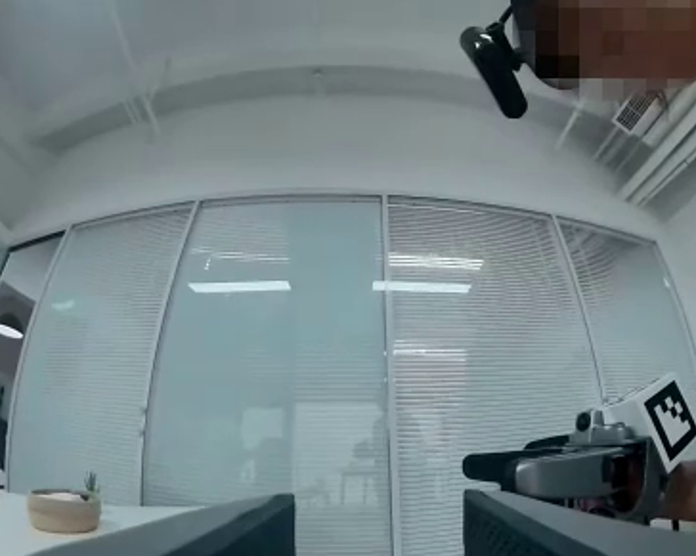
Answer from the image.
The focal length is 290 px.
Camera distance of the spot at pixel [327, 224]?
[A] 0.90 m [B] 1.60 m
[B] 1.60 m
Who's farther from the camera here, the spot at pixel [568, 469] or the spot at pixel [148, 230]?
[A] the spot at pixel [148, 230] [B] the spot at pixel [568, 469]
[A] the spot at pixel [148, 230]
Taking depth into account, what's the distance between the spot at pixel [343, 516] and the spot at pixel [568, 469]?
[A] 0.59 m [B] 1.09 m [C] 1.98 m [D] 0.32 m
[B] 1.09 m
